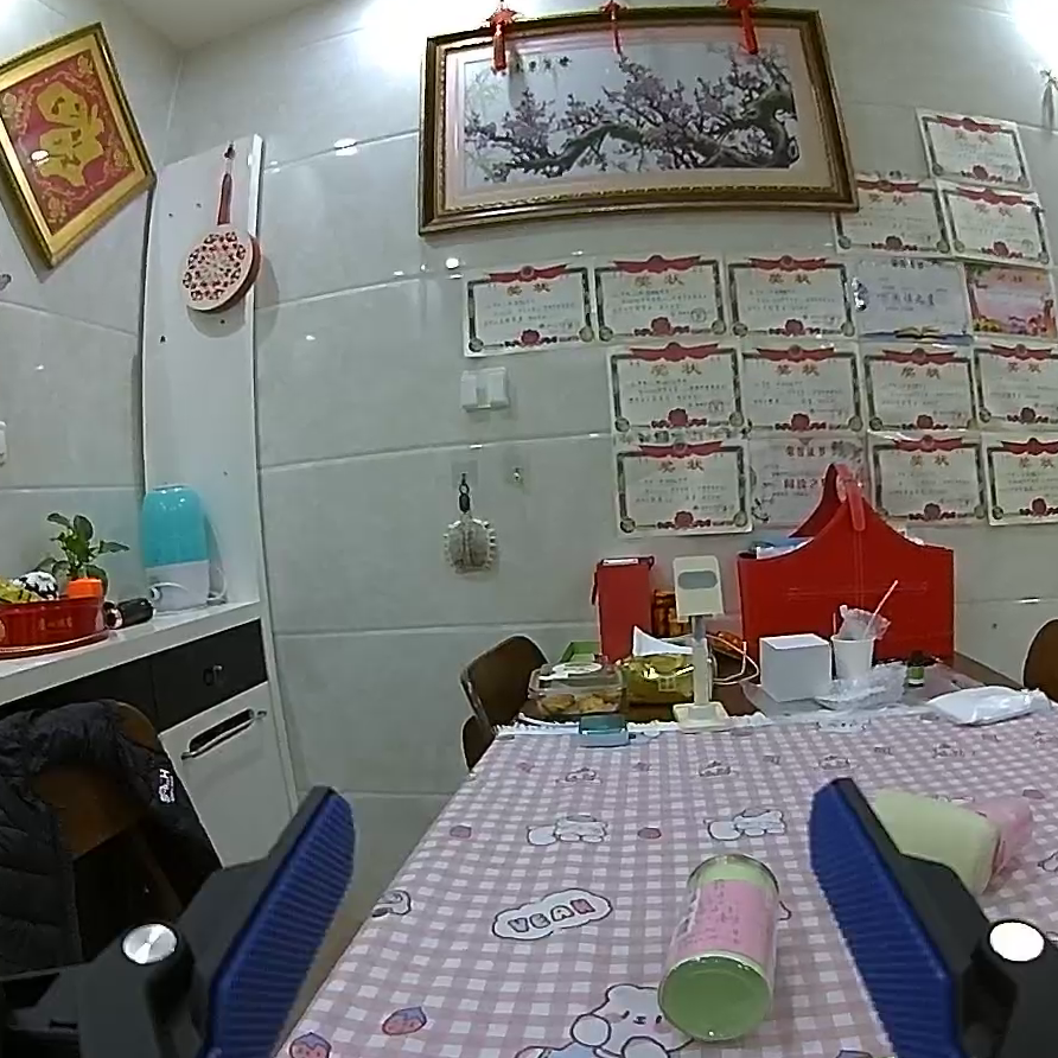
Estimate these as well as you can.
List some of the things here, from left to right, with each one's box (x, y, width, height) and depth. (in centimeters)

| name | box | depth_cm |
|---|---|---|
| blue and white humidifier | [141, 485, 69, 128] | 143.7 |
| framed blossom painting | [421, 7, 435, 225] | 134.2 |
| brown chair | [460, 636, 86, 102] | 112.7 |
| white tissue box | [759, 633, 74, 69] | 108.3 |

